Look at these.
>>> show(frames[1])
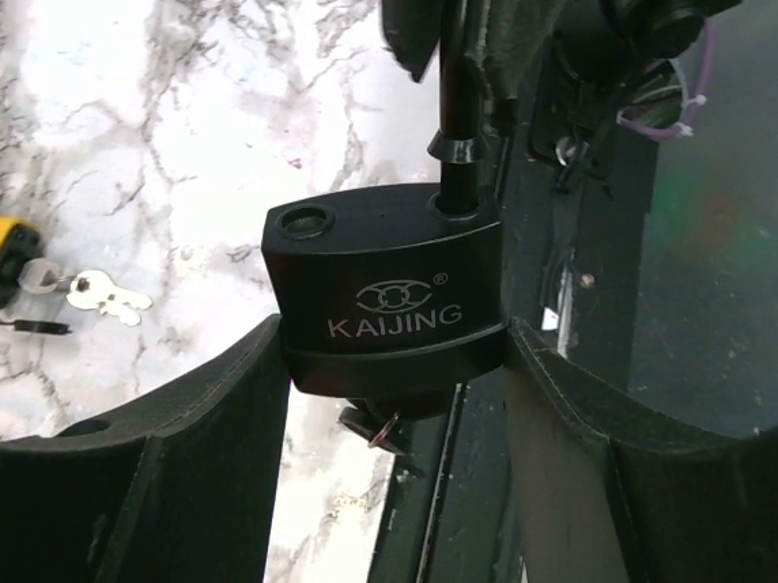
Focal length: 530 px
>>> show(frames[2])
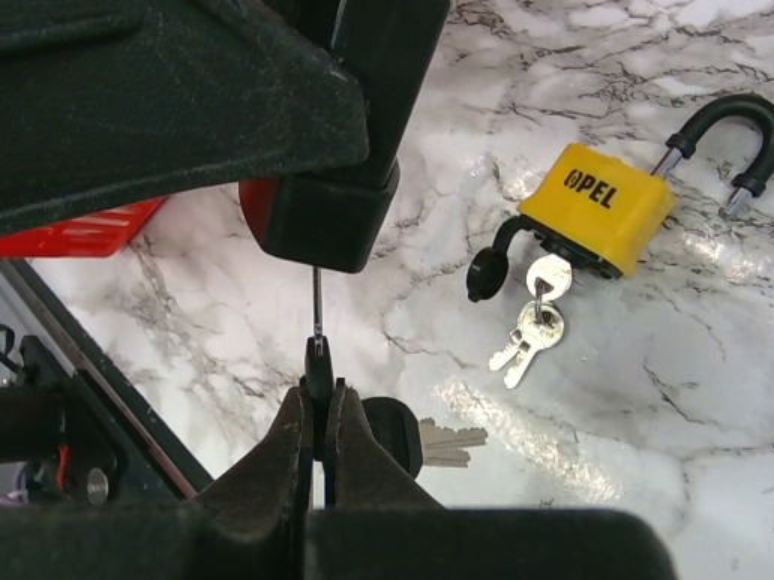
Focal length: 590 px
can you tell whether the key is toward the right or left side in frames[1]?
left
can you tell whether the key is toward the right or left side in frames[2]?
right
